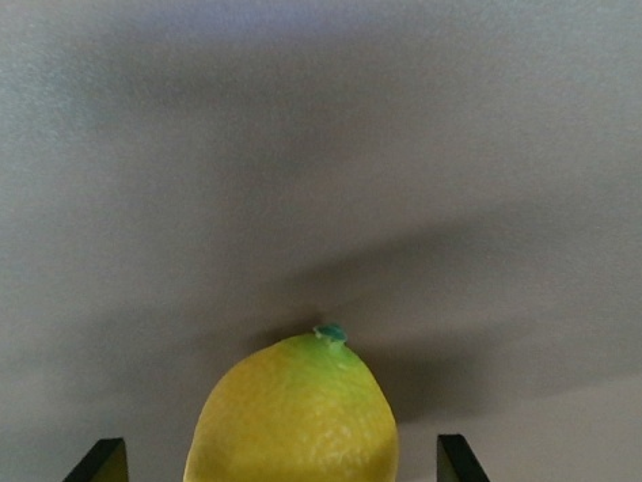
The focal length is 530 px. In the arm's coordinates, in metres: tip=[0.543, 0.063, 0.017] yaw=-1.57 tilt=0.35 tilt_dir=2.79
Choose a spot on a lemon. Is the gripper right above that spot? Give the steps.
Lemon: at (289, 460)
Where the gripper would land: (283, 443)
Error right in the picture ≈ 0.007 m
Error up in the picture ≈ 0.022 m, after correcting for the viewing angle (in raw pixels, the point is below the landing spot)
Picture right, in the arm's axes = (cos(yaw), sin(yaw)) = (cos(-1.57), sin(-1.57)) = (0.001, -1.000)
Picture up, in the arm's axes = (-sin(yaw), cos(yaw)) = (1.000, 0.001)
Move = error right * picture right + error up * picture up = 0.007 * (0.001, -1.000) + 0.022 * (1.000, 0.001) = (0.022, -0.007) m
Target = tip + move = (0.543, 0.063) + (0.022, -0.007) = (0.565, 0.056) m
Distance to move = sqrt(0.022^2 + (-0.007)^2) = 0.023 m
Lined up (within 0.02 m)? 0.023 >= 0.02, so no
